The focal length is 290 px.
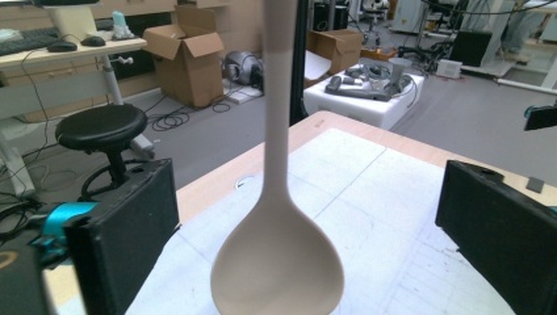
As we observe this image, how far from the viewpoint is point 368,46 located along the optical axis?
11.198ft

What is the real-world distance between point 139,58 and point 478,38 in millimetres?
3214

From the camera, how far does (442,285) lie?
0.321 m

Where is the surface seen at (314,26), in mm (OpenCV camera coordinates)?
(424, -1550, 3367)

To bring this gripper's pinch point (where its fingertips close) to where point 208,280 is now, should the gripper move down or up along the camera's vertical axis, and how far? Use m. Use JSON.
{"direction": "down", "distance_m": 0.133}

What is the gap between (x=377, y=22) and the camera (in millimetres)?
4007

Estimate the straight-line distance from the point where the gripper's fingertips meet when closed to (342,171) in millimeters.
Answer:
402

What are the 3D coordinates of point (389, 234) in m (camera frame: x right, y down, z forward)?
(0.149, 0.103, 0.383)

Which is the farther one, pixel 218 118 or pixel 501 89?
pixel 501 89

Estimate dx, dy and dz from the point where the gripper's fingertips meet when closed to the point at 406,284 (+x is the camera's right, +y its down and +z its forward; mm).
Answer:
(136, 137, 209)

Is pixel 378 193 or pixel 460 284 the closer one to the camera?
pixel 460 284

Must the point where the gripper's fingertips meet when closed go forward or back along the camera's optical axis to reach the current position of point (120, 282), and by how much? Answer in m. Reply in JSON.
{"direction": "back", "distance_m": 0.055}

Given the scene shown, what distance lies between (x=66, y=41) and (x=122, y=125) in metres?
0.555

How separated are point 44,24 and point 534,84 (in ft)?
13.353

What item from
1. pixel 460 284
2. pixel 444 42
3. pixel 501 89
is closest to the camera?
pixel 460 284

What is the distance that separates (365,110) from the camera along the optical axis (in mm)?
1752

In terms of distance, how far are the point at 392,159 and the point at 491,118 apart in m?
2.177

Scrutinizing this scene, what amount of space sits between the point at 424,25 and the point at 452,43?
87.5cm

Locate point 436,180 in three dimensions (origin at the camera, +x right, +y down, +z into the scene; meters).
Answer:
(0.269, 0.039, 0.484)

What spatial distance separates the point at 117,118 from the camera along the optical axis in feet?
3.648

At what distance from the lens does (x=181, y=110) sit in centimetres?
220.8

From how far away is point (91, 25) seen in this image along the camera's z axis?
1.344 meters

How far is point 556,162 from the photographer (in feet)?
5.533

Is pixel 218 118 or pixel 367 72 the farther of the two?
pixel 367 72

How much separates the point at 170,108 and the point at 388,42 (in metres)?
2.819

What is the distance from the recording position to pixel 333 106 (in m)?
1.885

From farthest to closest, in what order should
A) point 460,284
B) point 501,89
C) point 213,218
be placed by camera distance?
1. point 501,89
2. point 213,218
3. point 460,284
